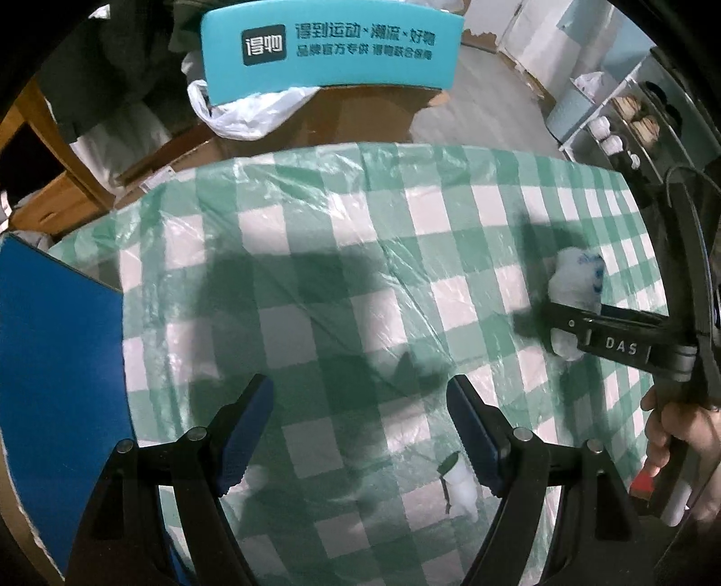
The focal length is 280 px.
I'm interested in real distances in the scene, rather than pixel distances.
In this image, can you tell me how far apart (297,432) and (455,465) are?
106mm

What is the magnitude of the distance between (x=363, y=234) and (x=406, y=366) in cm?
8.9

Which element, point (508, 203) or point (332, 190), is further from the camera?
point (508, 203)

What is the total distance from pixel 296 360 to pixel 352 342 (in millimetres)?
35

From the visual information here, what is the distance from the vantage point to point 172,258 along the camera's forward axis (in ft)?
0.47

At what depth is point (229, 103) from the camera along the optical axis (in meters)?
0.25

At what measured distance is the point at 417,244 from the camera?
184mm

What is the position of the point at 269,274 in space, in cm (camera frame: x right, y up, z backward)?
(-5.4, 1.8, -16.0)

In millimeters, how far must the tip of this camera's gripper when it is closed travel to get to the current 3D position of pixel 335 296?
56

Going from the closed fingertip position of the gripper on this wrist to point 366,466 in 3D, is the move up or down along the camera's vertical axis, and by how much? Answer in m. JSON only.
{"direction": "down", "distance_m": 0.065}

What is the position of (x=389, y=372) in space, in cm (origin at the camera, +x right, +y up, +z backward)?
(1.9, -4.2, -16.7)

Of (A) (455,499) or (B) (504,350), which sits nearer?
(A) (455,499)

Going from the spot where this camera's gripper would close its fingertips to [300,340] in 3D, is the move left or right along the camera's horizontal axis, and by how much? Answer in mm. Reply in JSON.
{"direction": "left", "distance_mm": 34}

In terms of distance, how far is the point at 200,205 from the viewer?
5.98 inches

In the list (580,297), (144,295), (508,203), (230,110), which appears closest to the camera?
(144,295)

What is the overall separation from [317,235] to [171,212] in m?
0.10

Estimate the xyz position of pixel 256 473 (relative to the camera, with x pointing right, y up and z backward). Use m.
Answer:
(-0.060, -0.098, -0.131)

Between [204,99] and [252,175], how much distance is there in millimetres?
229

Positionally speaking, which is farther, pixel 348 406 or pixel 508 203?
pixel 508 203

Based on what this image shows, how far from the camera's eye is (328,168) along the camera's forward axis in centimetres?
17.2

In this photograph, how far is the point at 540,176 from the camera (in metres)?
0.21

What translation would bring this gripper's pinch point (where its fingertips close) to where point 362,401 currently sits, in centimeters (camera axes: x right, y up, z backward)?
(0.3, -2.4, -2.9)

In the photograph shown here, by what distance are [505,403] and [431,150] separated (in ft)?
0.66

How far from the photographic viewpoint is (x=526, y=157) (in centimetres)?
20.2

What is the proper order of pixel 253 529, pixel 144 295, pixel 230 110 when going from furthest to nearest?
pixel 230 110 → pixel 144 295 → pixel 253 529

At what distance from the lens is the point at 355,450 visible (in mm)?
151

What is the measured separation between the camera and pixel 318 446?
146 millimetres
